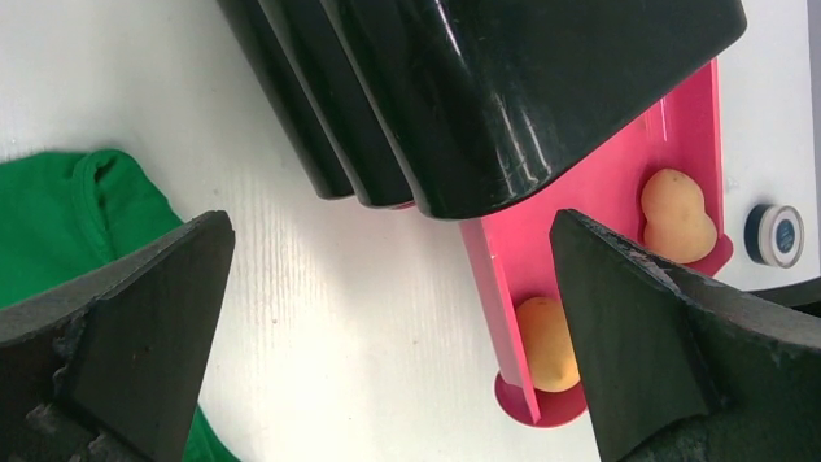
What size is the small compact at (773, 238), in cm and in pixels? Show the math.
Physical size ≈ 6.0 cm
Edges: (772, 264), (776, 205)
Size in the image = √((776 − 772)² + (264 − 205)²) = 59 px
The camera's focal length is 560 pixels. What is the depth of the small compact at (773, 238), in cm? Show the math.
Depth = focal length × physical size ÷ size in the image = 560 × 6.0 ÷ 59 = 56.9 cm
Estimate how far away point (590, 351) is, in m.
0.120
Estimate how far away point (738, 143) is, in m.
0.564
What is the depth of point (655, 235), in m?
0.296
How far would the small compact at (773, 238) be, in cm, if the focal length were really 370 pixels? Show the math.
Depth = focal length × physical size ÷ size in the image = 370 × 6.0 ÷ 59 = 37.6 cm
